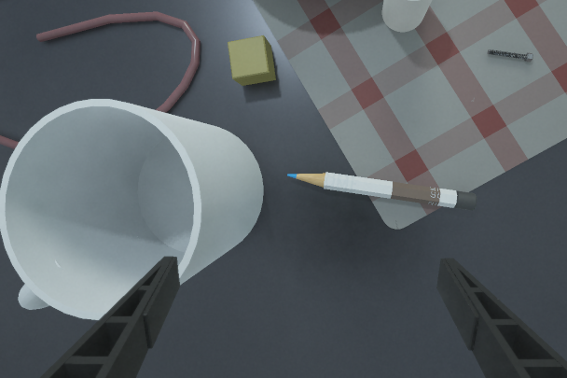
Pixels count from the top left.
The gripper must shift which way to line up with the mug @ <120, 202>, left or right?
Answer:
left
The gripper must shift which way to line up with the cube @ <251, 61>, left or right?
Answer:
left
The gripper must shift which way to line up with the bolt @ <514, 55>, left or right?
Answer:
right
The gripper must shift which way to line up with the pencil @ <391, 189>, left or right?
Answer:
right
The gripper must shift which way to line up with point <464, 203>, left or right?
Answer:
right
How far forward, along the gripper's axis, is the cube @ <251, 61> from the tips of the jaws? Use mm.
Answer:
120 mm
